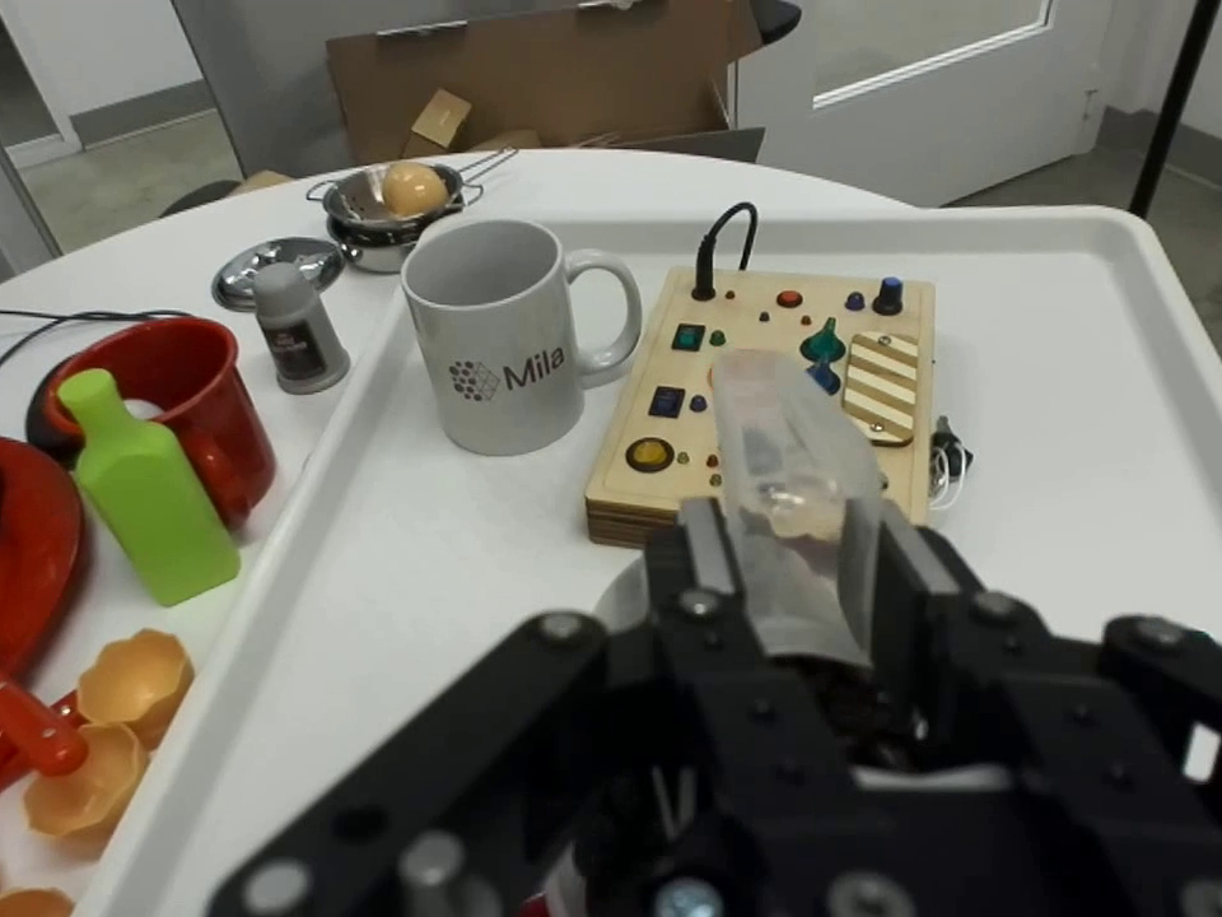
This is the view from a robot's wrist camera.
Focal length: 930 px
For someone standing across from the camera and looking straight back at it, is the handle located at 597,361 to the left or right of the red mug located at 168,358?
left

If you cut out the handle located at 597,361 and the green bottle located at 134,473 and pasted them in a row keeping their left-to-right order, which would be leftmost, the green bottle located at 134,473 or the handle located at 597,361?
the green bottle

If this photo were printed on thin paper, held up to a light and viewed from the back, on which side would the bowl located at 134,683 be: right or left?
right

